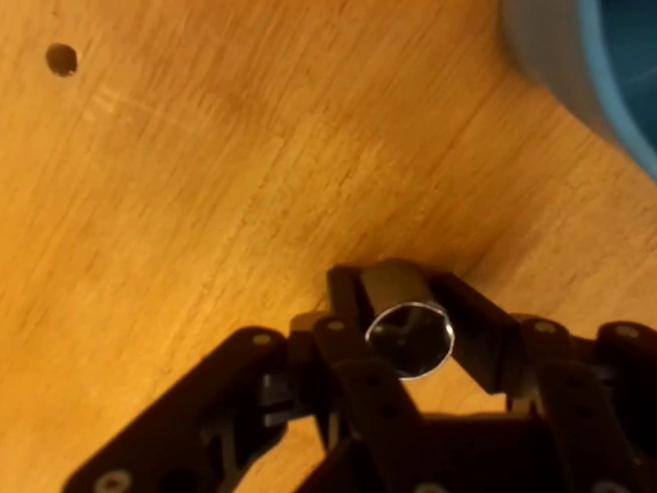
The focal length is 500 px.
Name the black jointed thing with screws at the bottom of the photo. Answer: a robot gripper
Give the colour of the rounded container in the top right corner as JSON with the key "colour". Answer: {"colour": "blue"}
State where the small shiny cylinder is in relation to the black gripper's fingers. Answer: between the fingers
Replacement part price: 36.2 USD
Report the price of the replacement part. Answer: 36.2 USD
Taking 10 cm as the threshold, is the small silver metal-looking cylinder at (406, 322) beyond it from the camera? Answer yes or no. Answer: yes
